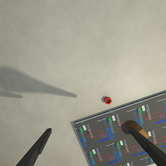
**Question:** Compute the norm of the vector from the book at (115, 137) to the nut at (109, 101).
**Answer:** Around 0.078 meters, point to point.

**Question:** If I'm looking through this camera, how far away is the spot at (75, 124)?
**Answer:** About 0.163 meters from the camera.

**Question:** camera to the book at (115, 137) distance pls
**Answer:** Roughly 0.170 meters from the viewpoint.

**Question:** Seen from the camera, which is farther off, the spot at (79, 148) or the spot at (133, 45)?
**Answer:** Probably the spot at (79, 148).

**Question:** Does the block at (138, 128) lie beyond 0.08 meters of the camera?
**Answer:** yes

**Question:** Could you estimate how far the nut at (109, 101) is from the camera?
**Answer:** Looks like 0.163 meters.

